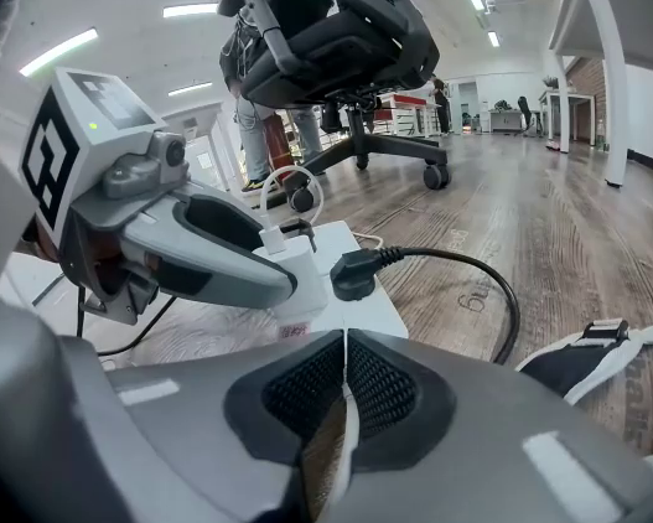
hey which is further back, the surface at (233, 279) or the surface at (299, 279)
=> Out of the surface at (233, 279) and the surface at (299, 279), the one further from the camera is the surface at (299, 279).
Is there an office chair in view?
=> Yes, there is an office chair in view.
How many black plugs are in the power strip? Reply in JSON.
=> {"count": 1}
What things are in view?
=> In view are a power strip, a white charger, a black plug with a cable, an office chair, people, desks, a wood-look floor and grey grippers.
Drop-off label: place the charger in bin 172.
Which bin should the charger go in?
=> The charger should go in bin 172.
